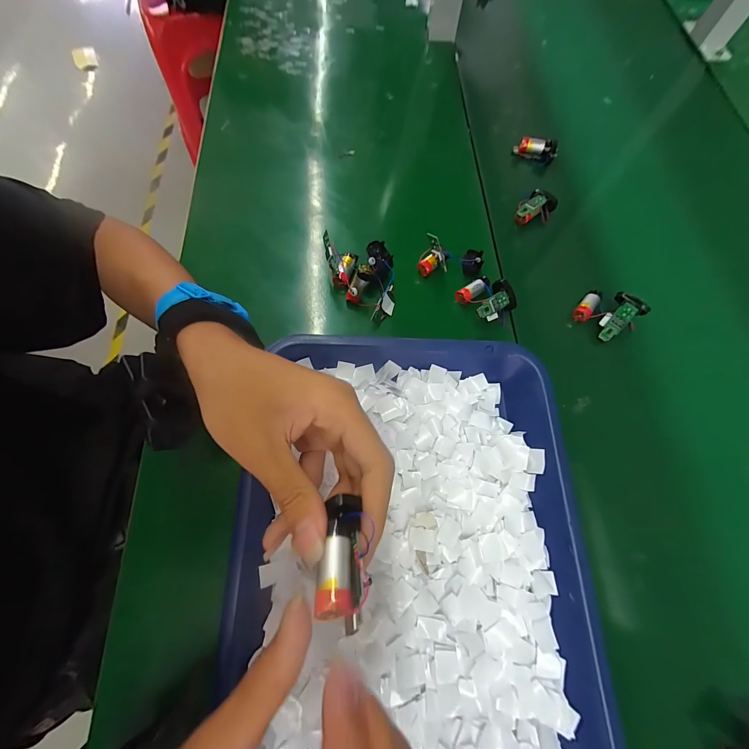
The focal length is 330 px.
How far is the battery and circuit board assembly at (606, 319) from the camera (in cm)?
34.1
